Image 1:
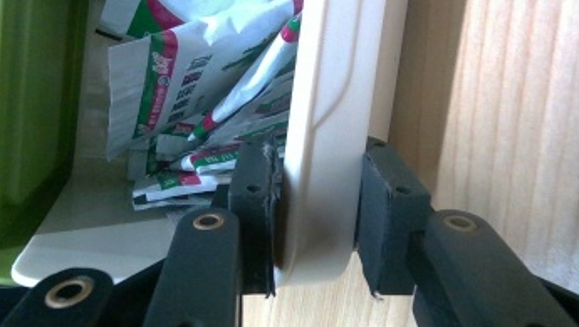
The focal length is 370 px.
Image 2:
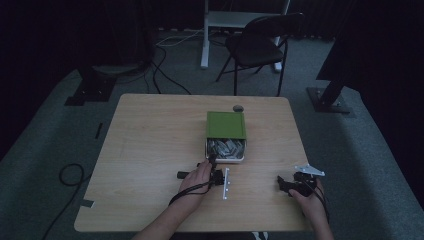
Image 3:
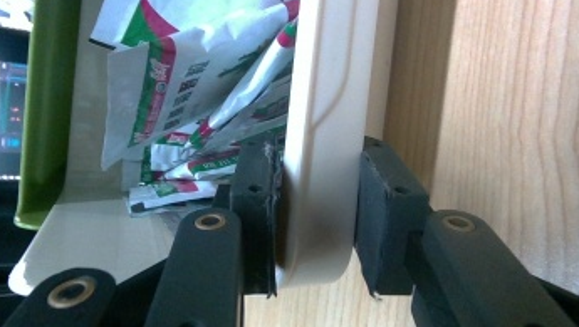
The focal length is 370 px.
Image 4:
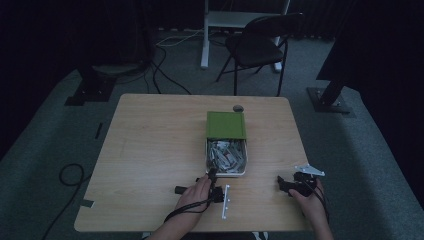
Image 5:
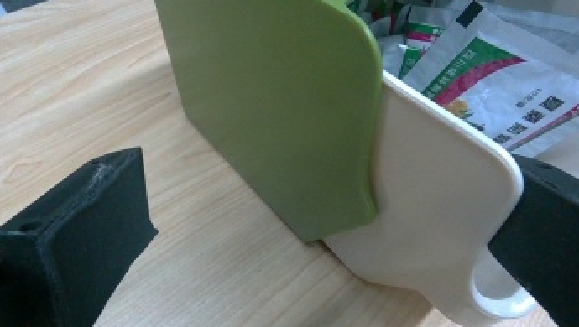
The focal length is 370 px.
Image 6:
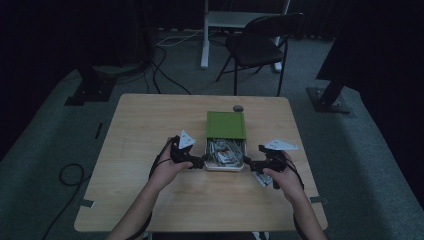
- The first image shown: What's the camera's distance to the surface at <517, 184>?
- 99 mm
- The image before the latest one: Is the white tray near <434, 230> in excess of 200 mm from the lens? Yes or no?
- no
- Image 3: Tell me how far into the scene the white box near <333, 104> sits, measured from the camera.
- 89 mm
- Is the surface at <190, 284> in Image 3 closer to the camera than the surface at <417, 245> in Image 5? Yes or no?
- yes
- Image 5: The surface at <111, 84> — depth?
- 258 mm
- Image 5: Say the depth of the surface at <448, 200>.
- 86 mm
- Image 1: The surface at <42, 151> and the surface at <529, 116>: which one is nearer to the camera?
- the surface at <529, 116>
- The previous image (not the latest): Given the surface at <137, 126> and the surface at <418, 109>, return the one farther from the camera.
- the surface at <137, 126>
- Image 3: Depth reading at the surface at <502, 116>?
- 105 mm
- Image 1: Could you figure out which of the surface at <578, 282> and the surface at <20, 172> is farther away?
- the surface at <20, 172>
